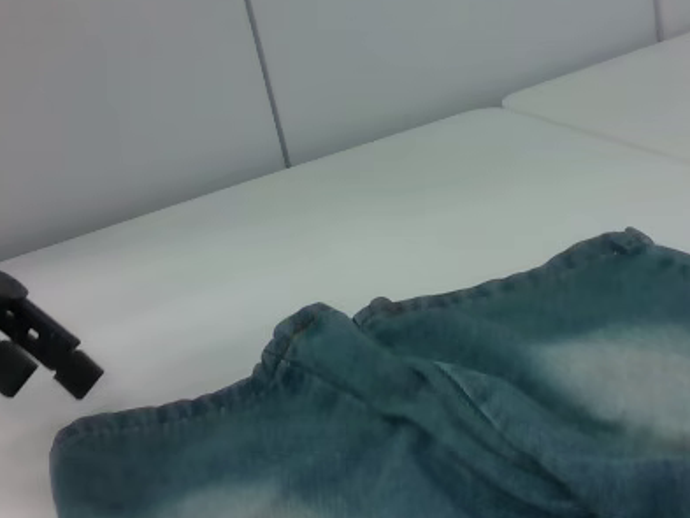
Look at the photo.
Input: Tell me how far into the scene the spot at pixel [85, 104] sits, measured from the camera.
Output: Approx. 83.4 cm.
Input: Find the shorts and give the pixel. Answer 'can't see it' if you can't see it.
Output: [575, 464]
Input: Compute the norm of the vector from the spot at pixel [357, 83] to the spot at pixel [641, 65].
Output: Approx. 26.1 cm.
